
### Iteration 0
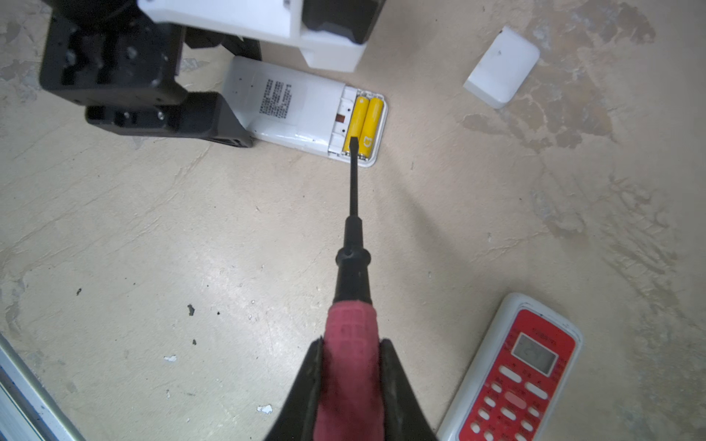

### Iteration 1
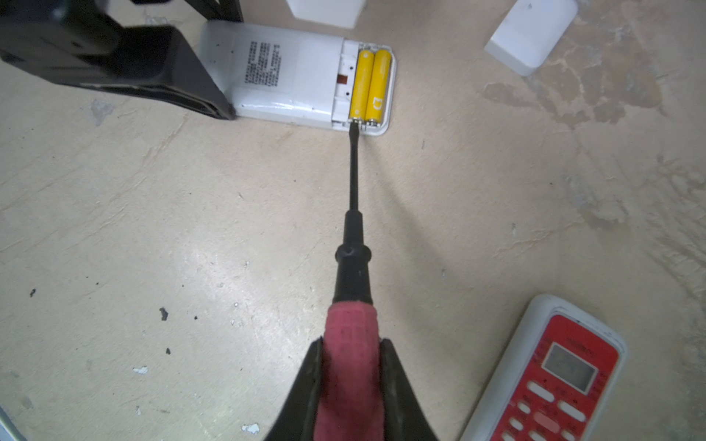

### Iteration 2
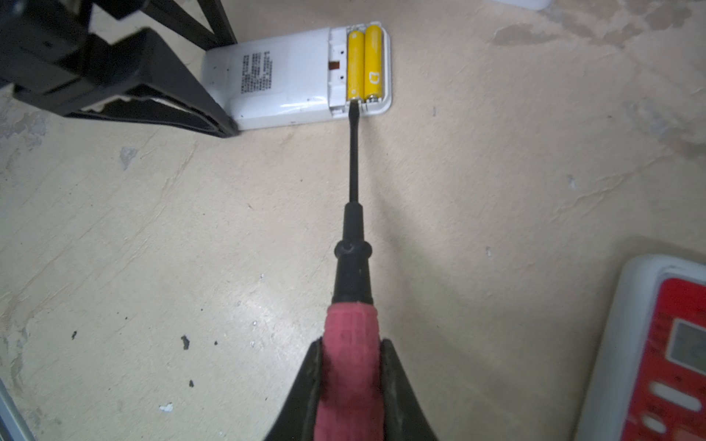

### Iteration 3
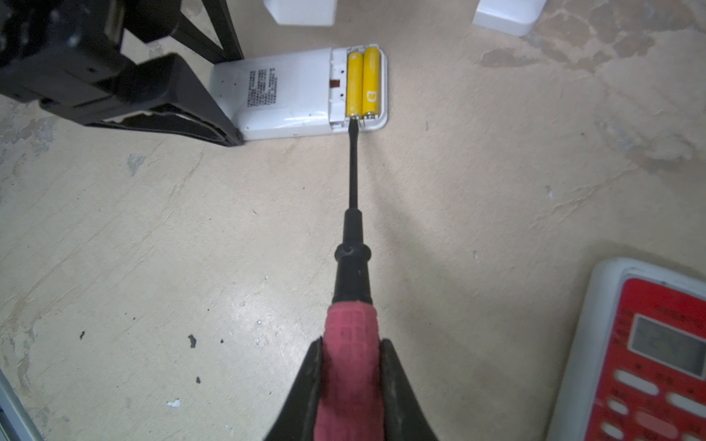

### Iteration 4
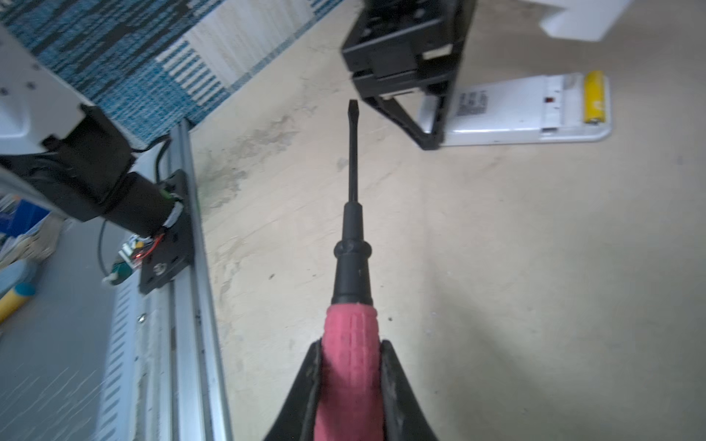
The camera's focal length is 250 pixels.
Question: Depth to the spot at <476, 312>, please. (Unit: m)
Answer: Depth: 0.143 meters.

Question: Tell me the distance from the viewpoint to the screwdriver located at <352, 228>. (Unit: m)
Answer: 0.102 meters from the camera.

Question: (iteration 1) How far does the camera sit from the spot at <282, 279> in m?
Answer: About 0.163 meters.

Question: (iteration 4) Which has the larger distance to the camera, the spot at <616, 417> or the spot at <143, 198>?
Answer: The spot at <143, 198>, it's more distant.

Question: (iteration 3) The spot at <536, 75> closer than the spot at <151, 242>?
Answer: yes

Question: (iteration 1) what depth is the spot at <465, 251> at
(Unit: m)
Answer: The camera is 0.162 meters from the spot at <465, 251>.

